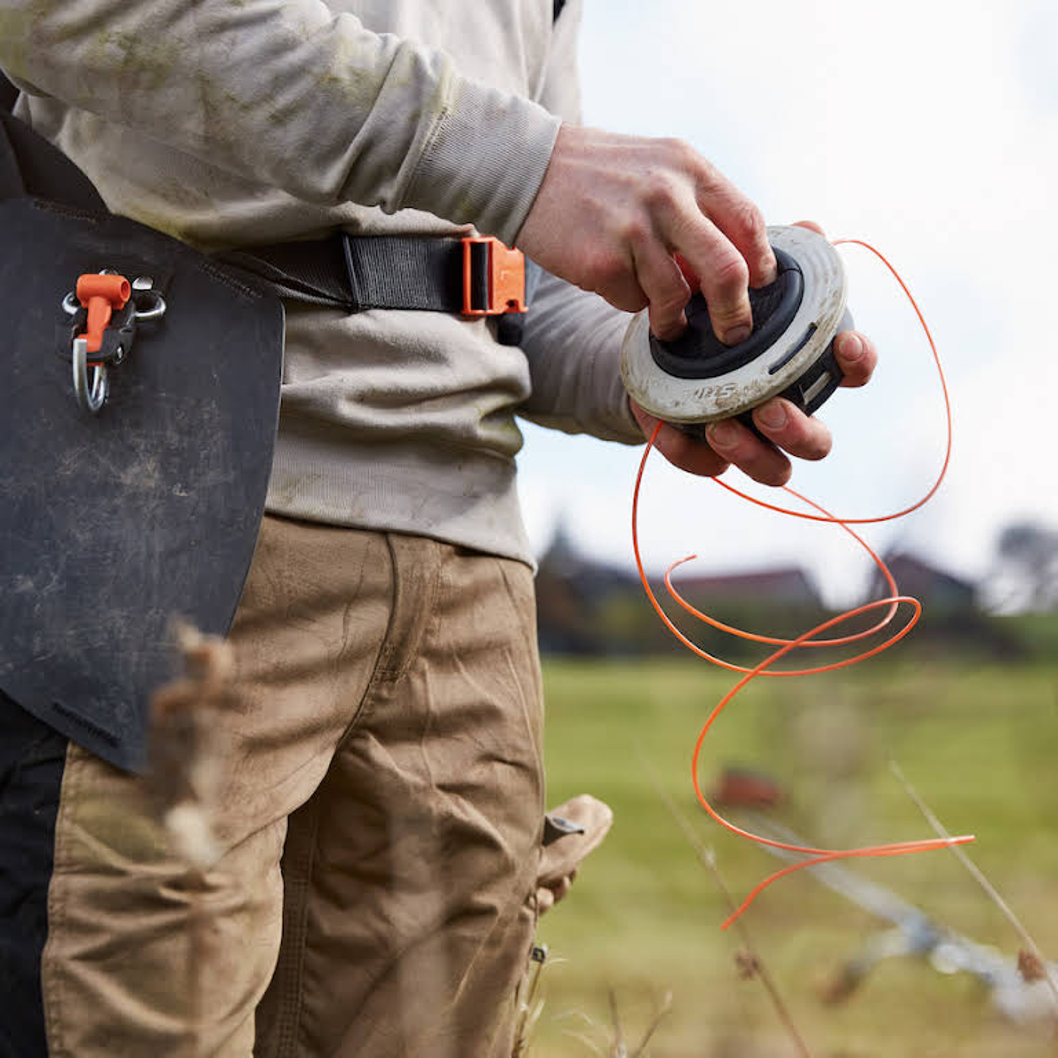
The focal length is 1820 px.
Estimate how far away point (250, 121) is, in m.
1.088
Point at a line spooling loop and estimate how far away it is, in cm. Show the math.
Pixel: (809, 635)
Edge pixels: (726, 927), (847, 239)
Size in pixels = √((847 - 726)² + (927 - 239)²) = 699 px
Actual size ≈ 46.5 cm
Distance = focal length · actual size / size in pixels = 1820 · 46.5 / 699 = 121.1 cm
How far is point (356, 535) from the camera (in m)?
1.243
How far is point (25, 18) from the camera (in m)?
1.090
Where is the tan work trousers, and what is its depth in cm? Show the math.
Pixel: (324, 824)
Edge pixels: (159, 1055), (510, 564)
Size in pixels = √((510 - 159)² + (1055 - 564)²) = 604 px
Actual size ≈ 42.8 cm
Distance = focal length · actual size / size in pixels = 1820 · 42.8 / 604 = 129.0 cm
